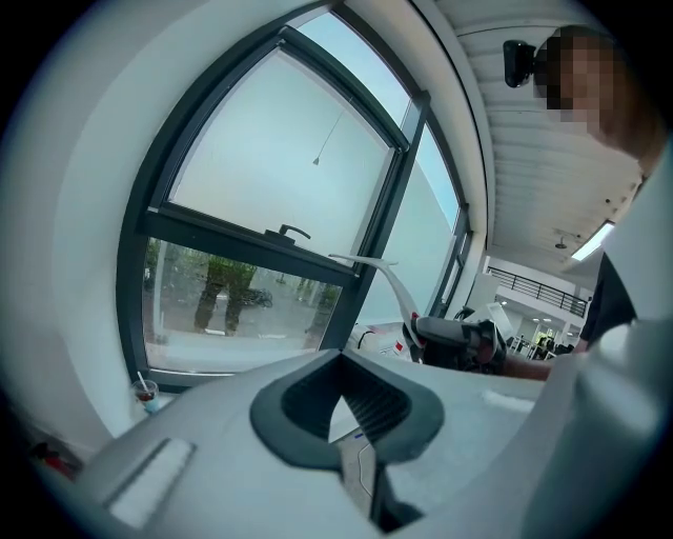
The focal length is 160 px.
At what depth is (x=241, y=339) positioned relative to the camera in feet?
2.051

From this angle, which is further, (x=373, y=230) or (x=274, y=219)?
(x=373, y=230)

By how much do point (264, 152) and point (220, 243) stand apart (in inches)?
13.73

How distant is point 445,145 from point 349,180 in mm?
1355

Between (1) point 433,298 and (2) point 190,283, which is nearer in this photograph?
(2) point 190,283

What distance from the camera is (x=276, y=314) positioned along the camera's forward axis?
69.8 centimetres

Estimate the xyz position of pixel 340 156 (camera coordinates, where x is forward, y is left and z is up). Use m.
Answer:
(0.619, -0.007, 0.513)

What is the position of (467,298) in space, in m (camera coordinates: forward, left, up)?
(2.364, -2.307, -0.499)

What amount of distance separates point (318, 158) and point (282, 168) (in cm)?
16.1

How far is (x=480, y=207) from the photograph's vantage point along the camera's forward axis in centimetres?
178.4

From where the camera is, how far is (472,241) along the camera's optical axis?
2.469 meters

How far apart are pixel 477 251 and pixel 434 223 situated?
6.195ft

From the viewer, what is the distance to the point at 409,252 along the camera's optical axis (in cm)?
119.8

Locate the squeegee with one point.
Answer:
[384, 266]

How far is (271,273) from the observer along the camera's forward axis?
2.068ft

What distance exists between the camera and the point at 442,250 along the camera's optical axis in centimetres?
173.9

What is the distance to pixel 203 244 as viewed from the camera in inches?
14.71
